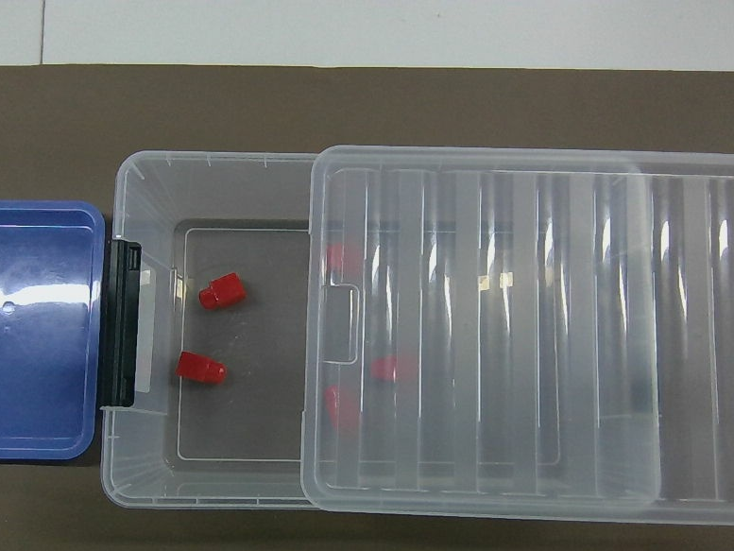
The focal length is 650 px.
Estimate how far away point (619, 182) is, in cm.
70.6
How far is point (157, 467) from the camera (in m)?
0.831
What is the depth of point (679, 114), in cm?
88.9
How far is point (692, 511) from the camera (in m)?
0.651
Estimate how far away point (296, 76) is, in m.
0.896
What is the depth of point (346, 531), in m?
0.832
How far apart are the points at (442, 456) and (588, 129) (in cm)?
52.5
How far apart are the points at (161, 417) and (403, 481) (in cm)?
34.2
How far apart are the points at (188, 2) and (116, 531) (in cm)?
73.3
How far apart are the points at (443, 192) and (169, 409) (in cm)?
43.6
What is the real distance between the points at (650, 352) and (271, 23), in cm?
65.9
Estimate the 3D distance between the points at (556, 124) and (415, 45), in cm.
22.5
